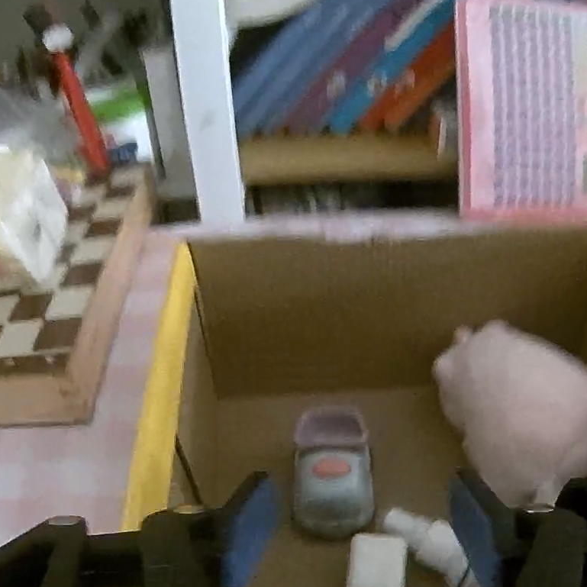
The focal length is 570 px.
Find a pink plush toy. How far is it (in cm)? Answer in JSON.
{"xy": [534, 413], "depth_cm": 25.9}
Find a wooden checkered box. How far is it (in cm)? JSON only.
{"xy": [25, 358], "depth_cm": 30.3}
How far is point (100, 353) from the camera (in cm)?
35.6
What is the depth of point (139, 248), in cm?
45.7
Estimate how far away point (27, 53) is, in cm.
54.3
